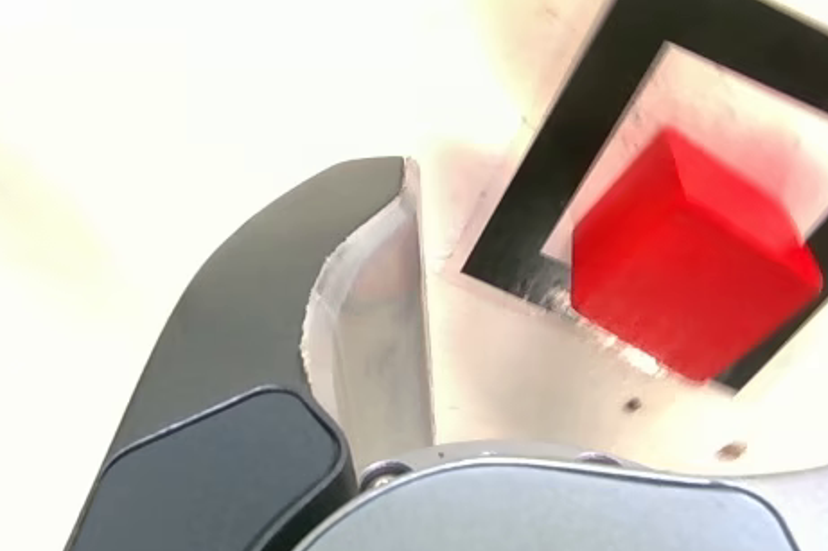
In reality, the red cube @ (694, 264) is 2.1 inches wide.
